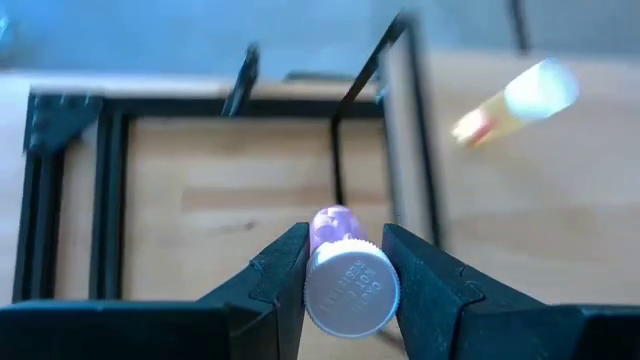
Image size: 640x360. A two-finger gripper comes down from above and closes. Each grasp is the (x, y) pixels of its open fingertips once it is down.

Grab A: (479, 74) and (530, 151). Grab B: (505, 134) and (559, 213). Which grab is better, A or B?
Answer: A

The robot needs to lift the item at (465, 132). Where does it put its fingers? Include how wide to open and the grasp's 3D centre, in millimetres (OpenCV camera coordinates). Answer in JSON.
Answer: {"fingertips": [[484, 66], [540, 151]], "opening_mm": 59, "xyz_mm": [109, -43, 185]}

